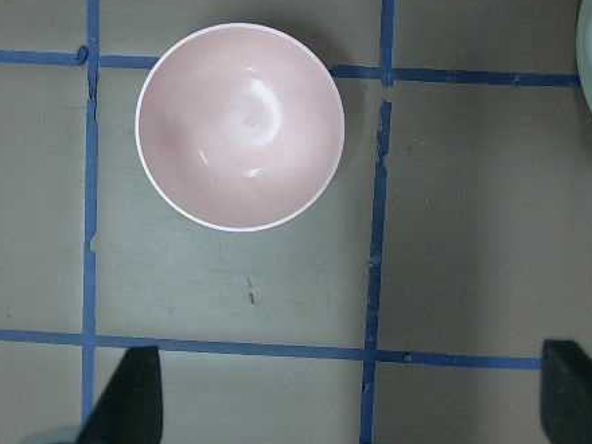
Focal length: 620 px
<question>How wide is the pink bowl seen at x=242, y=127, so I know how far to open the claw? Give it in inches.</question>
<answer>approximately 5.9 inches</answer>
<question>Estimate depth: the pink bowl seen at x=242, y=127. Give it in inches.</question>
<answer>approximately 19.9 inches</answer>
